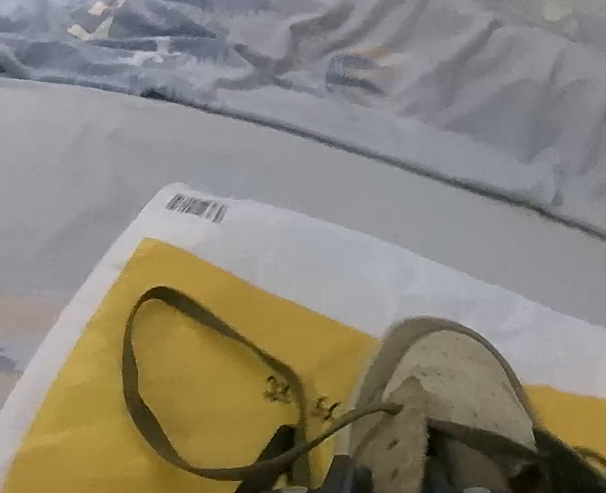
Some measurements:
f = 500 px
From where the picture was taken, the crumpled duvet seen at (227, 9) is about 26 inches away.
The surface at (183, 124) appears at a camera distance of 18 inches.
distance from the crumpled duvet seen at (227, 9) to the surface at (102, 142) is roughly 15 inches
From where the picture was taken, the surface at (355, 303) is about 11 inches away.
